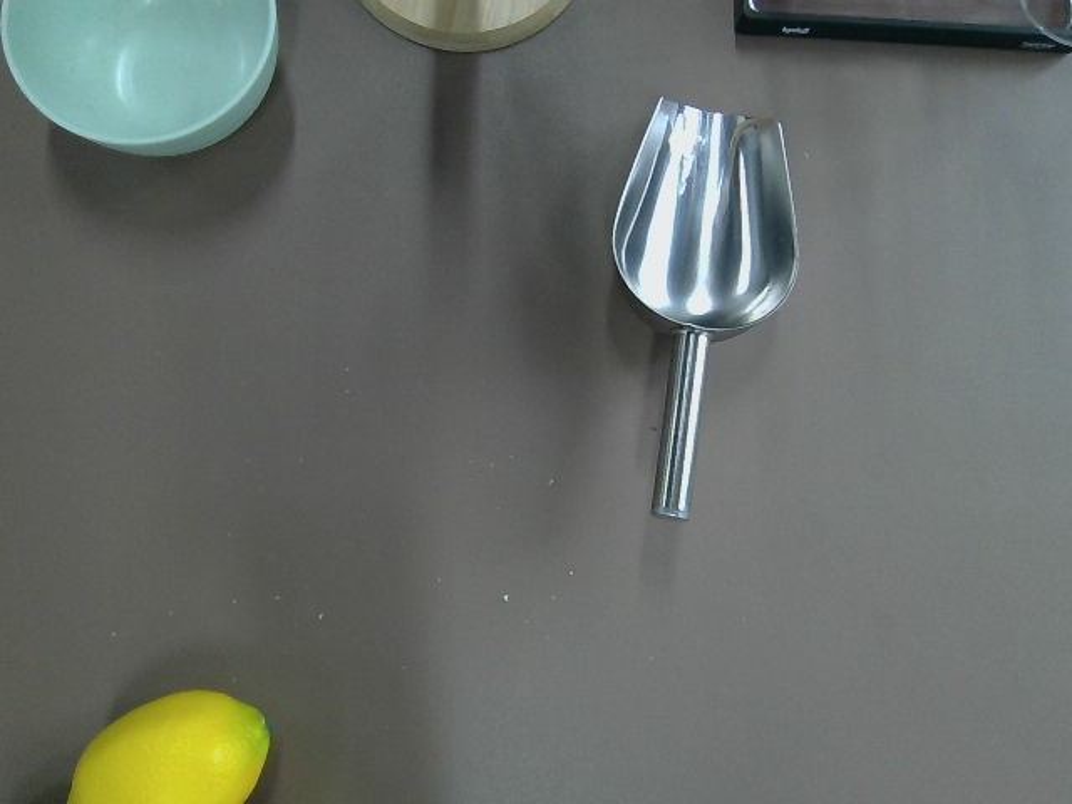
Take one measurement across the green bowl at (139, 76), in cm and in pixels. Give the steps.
Real size ≈ 12.1 cm
Edge pixels: (14, 77), (270, 77)
Size in pixels = 270 - 14 = 256 px
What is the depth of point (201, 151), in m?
0.436
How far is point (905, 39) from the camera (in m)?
0.459
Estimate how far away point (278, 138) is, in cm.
43.9
